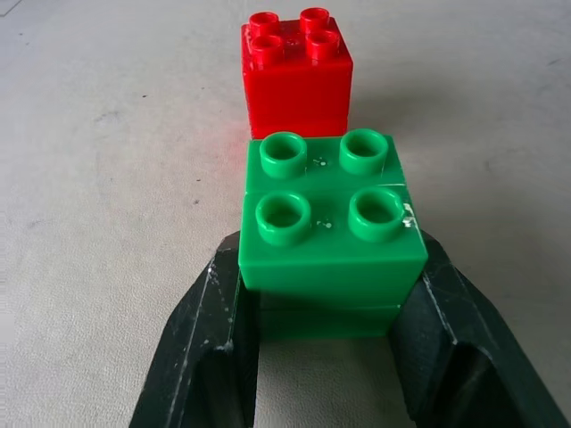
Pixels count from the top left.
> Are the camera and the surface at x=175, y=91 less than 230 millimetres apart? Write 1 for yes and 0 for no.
1
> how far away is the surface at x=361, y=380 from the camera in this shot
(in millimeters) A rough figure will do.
78 millimetres
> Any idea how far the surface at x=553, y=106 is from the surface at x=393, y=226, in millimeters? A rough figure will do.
124 millimetres
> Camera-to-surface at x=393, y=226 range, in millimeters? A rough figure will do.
63 millimetres
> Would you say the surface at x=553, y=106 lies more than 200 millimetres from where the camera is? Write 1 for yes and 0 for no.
0
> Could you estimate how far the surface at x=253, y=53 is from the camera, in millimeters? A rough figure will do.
96 millimetres
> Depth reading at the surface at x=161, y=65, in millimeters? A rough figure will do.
180 millimetres
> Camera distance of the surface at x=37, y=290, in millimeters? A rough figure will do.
102 millimetres
